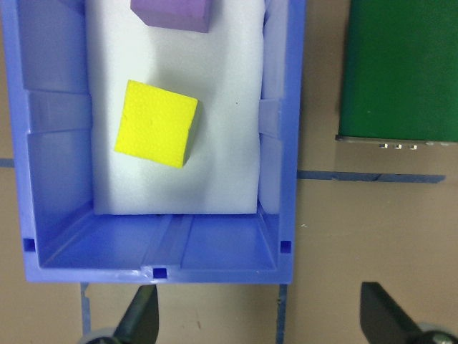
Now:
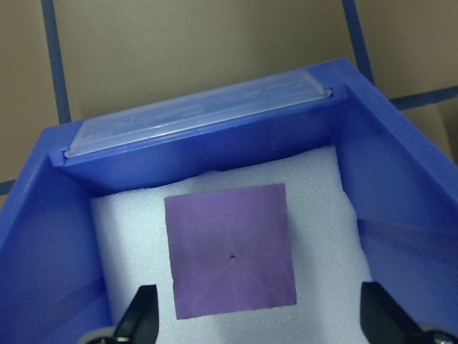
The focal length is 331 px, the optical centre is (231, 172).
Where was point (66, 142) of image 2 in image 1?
out of view
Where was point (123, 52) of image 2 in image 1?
out of view
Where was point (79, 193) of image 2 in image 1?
out of view
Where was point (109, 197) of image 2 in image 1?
out of view
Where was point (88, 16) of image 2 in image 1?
out of view
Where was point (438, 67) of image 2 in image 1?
out of view
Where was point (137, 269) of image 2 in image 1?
[118, 39]
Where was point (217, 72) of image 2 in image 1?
out of view
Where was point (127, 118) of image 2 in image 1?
out of view
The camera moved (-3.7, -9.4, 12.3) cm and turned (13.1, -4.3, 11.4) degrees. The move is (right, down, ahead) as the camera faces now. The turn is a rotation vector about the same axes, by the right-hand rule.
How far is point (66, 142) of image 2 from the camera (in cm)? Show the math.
Match in image 1: out of view, so can't triangulate
Estimated depth ≈ 19.5 cm
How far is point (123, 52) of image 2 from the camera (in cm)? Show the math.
Match in image 1: out of view, so can't triangulate
Estimated depth ≈ 26.9 cm
